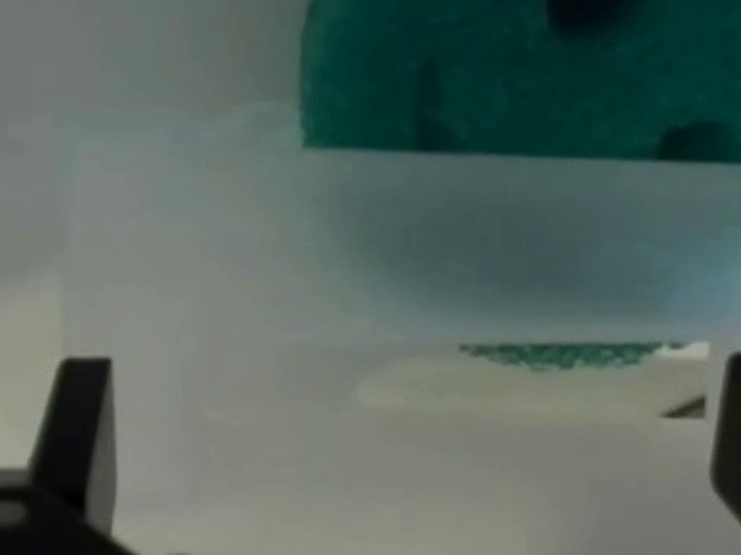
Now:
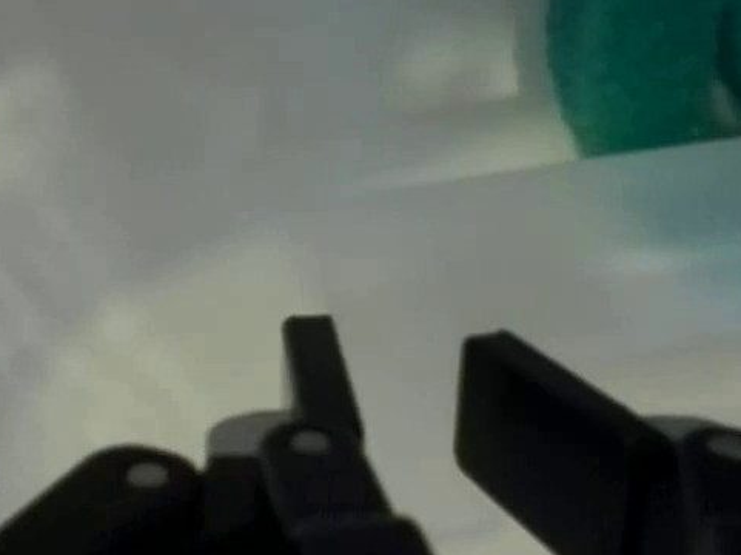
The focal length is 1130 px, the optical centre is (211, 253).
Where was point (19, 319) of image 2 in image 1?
out of view
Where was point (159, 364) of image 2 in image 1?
out of view
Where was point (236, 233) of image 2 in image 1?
[25, 271]
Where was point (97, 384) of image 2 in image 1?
out of view
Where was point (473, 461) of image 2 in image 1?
on the gripper
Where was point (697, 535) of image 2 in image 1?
on the gripper
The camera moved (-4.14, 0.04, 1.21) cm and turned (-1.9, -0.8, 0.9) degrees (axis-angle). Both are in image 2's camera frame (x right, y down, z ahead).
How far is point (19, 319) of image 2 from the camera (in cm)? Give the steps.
Match in image 1: out of view, so can't triangulate
Depth by eye ≈ 24.2 cm
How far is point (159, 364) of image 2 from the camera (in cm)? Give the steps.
Match in image 1: out of view, so can't triangulate
Depth by eye ≈ 24.6 cm
